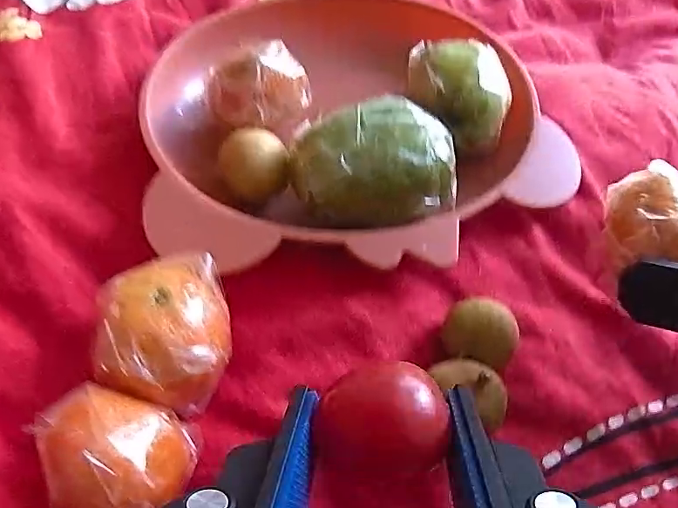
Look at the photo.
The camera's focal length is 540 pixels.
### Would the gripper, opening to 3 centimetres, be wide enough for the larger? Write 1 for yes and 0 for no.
0

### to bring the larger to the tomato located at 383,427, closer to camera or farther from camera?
closer

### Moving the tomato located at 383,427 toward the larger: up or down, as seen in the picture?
up

